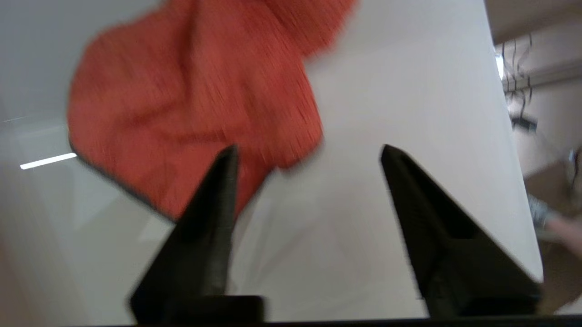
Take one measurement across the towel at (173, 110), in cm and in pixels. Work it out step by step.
Physical size ≈ 13.4 cm
Opposite edges: (67, 110), (317, 110)
Apparent size = 317 − 67 = 250 px
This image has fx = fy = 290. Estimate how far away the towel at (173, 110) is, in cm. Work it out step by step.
Depth = focal length × physical size ÷ apparent size = 290 × 13.4 ÷ 250 = 15.5 cm
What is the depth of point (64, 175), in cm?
16.3
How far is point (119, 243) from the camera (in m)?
0.174
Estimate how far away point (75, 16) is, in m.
0.160
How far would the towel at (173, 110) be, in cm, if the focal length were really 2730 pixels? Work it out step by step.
Depth = focal length × physical size ÷ apparent size = 2730 × 13.4 ÷ 250 = 146.3 cm
